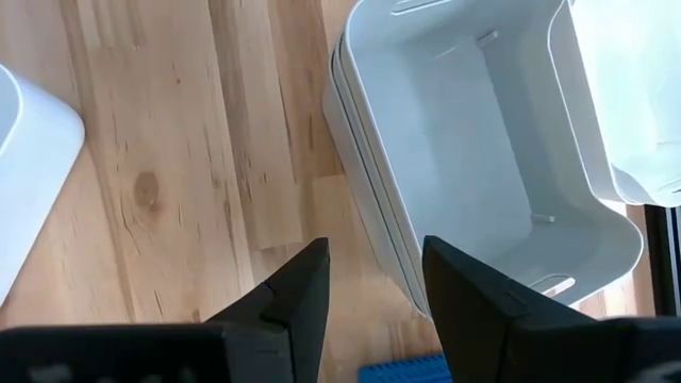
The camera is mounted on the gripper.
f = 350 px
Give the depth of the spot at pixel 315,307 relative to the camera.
7.6 centimeters
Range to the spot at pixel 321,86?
28.6 centimeters
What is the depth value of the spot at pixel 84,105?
24.6 centimeters
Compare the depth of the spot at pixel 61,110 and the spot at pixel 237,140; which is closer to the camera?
the spot at pixel 61,110
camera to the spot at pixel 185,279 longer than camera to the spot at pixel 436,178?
nope
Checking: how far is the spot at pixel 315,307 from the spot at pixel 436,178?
25.5 centimeters
